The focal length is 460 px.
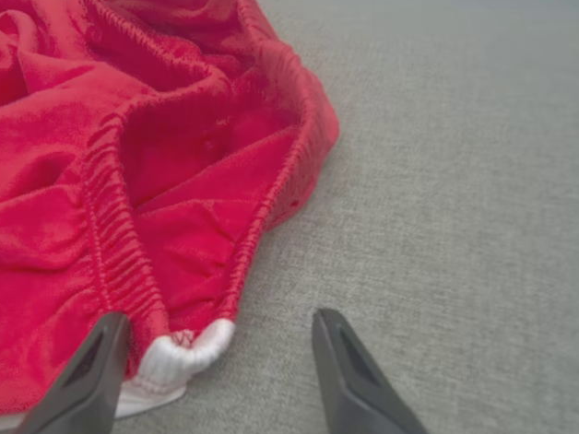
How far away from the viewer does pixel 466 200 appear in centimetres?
14.4

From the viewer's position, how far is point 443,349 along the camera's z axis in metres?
0.109

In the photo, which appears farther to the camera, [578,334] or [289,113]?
[289,113]

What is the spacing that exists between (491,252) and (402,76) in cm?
9.4

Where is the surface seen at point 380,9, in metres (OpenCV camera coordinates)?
(0.043, -0.102, 0.242)

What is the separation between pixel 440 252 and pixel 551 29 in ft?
0.484

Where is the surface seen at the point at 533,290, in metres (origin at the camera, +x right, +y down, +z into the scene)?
(0.059, 0.018, 0.121)

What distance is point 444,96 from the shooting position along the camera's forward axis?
186mm

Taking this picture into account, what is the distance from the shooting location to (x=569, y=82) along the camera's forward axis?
0.629ft

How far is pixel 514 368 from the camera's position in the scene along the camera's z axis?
106 millimetres

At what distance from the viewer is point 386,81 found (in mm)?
193

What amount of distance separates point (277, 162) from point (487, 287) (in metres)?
0.065

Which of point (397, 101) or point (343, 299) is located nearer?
point (343, 299)

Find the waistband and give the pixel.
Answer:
(186,354)

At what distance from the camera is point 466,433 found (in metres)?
0.096

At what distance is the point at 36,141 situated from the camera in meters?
0.130

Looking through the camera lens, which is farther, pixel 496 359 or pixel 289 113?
pixel 289 113

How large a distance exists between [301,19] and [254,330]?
0.587 feet
